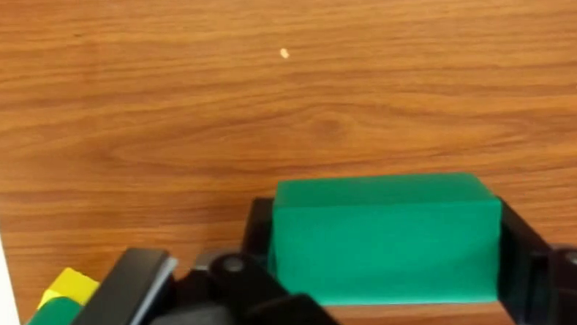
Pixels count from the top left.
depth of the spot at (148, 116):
33.5 centimeters
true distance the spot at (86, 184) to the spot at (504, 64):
27.1 centimeters
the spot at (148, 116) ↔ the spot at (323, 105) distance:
10.9 centimeters
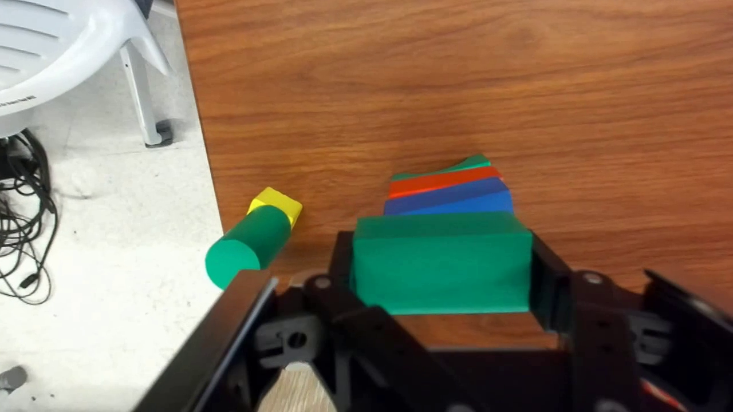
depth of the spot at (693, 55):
25.8 centimeters
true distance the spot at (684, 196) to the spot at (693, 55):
9.1 centimeters
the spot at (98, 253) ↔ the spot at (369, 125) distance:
125.2 centimeters
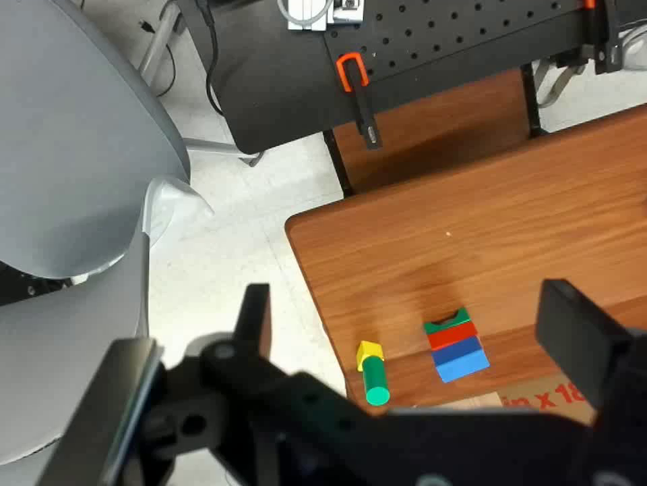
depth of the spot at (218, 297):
162.1 centimeters
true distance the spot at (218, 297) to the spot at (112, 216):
69.8 centimeters
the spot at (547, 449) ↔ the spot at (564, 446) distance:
0.3 centimeters
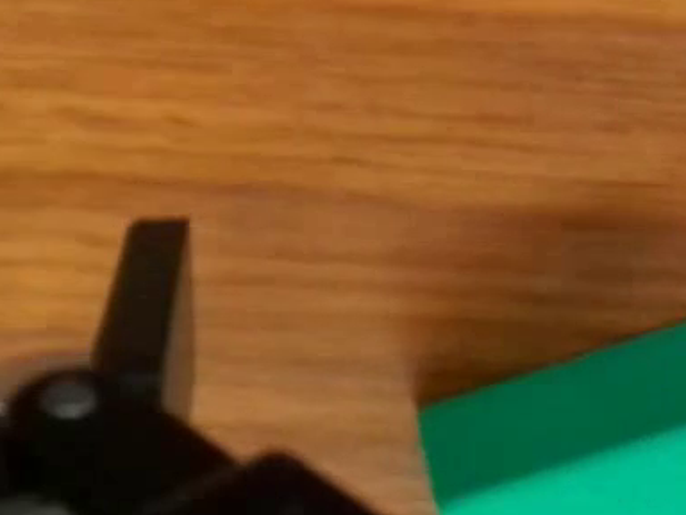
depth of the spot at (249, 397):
23.5 centimeters
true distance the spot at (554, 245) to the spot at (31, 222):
8.9 centimeters
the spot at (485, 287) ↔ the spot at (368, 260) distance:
2.1 centimeters
